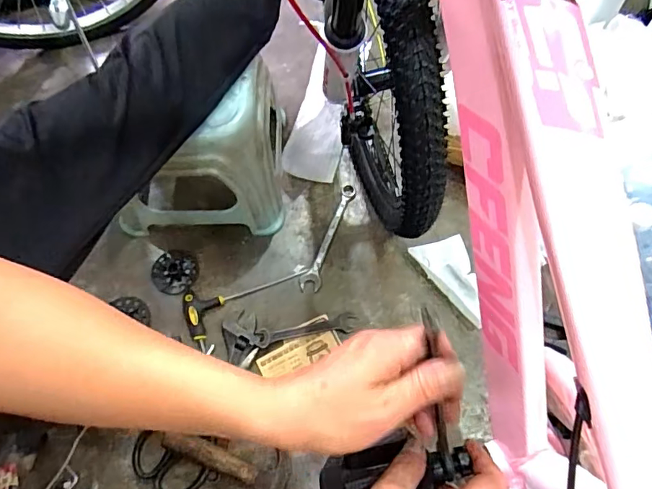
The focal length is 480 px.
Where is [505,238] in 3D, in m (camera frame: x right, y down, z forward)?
(0.131, -0.004, 0.349)

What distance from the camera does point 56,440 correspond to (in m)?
0.69

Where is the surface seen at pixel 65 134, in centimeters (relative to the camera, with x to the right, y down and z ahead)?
(-26.5, -11.2, 49.0)

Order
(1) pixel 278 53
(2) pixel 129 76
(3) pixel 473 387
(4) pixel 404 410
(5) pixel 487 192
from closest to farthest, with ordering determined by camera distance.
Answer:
(4) pixel 404 410
(5) pixel 487 192
(2) pixel 129 76
(3) pixel 473 387
(1) pixel 278 53

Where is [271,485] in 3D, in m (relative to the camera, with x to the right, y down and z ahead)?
(-0.073, 0.324, 0.649)

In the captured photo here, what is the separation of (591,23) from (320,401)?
974mm

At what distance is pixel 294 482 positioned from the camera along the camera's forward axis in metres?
0.68

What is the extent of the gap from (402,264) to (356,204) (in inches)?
5.47

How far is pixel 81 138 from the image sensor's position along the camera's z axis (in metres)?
0.50

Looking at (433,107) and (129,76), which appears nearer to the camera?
(433,107)

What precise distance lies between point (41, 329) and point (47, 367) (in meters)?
0.02

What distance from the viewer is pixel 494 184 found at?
0.34 m

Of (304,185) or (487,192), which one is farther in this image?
(304,185)

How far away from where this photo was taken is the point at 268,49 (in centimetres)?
102.1

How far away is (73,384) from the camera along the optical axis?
29.1cm

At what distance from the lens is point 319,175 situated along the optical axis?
0.88 meters

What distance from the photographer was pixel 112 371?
29.6 cm

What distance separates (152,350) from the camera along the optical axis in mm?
313

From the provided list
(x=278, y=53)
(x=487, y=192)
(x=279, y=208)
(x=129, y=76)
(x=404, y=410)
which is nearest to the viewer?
(x=404, y=410)

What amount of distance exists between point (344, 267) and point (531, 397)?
0.43 m

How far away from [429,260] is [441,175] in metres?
0.30

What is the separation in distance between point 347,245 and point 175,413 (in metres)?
0.55

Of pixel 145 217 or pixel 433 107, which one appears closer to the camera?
pixel 433 107
